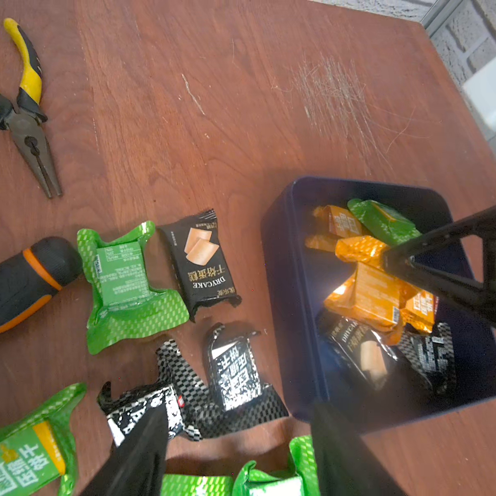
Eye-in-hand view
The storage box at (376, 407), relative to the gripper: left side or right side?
Right
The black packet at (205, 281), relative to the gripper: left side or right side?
Left
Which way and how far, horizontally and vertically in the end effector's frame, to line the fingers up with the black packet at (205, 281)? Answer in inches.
1.2in to the left, then 1.2in down
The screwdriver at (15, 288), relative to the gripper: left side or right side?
Left
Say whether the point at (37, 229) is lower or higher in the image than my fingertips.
Higher
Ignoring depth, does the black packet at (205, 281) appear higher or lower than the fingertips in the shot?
Higher
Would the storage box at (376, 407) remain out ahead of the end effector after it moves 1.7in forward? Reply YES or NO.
YES
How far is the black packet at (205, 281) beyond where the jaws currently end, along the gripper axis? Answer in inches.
Roughly 5.0in
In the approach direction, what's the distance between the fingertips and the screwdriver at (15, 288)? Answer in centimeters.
Roughly 7.8cm
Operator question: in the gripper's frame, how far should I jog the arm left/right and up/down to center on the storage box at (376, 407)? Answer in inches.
4.7in to the right, then 5.4in down
